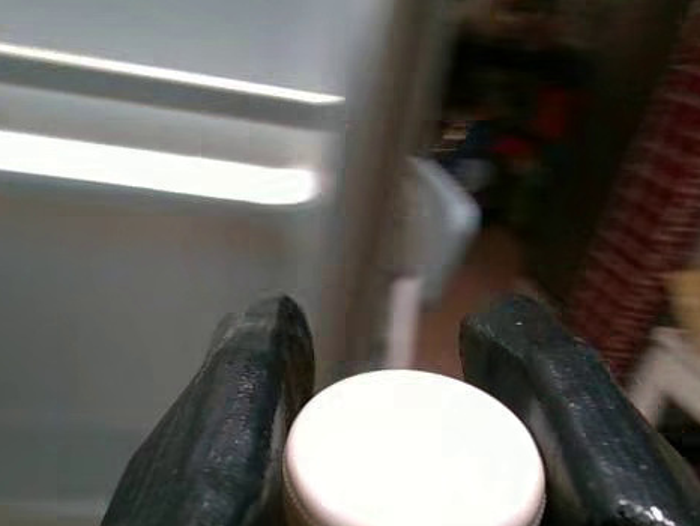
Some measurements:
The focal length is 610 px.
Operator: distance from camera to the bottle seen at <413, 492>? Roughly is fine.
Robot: 61 mm
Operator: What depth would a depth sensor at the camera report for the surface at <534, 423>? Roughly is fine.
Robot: 69 mm
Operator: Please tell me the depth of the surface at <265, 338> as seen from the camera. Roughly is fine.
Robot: 76 mm
